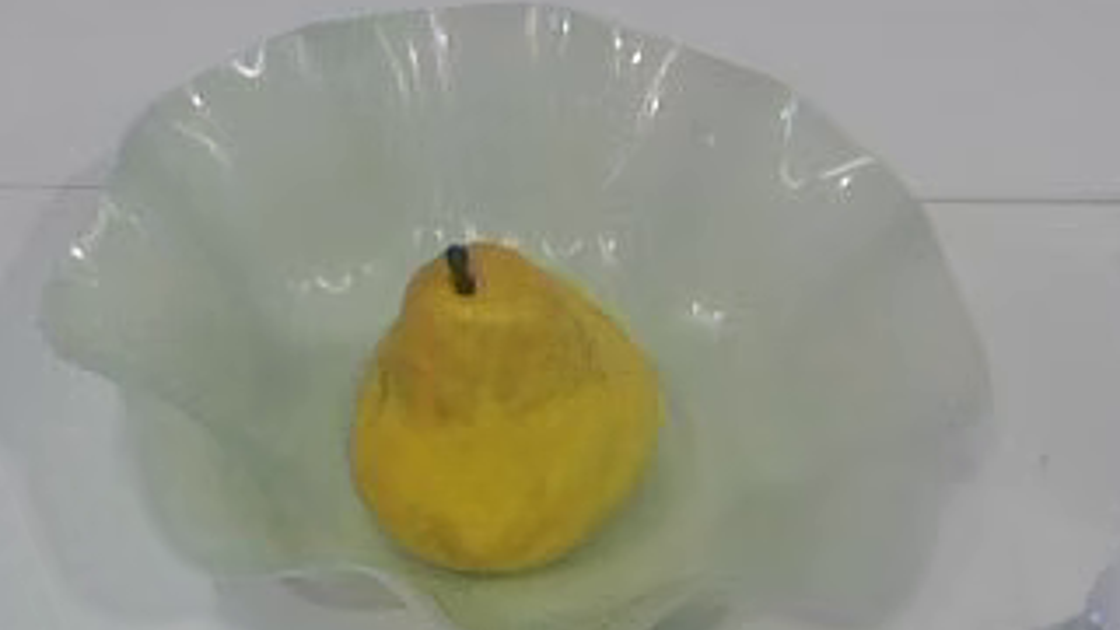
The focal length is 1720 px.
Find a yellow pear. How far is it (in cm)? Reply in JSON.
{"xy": [505, 411], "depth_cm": 37.4}
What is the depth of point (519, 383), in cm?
37.1
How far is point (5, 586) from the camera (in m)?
0.40
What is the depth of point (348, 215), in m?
0.46
